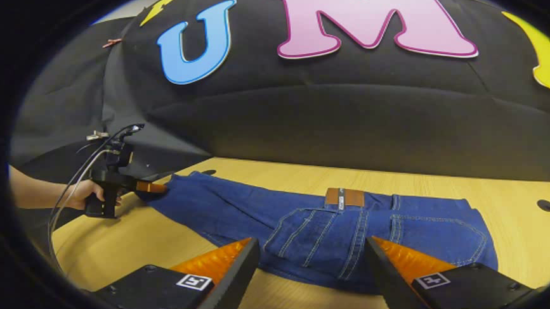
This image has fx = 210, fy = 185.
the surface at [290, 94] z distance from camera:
47 cm
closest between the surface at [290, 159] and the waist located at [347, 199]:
The waist located at [347, 199]
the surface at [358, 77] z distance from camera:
37 cm
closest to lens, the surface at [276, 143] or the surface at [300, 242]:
The surface at [300, 242]
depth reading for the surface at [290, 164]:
58 cm
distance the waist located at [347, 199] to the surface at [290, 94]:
30 cm
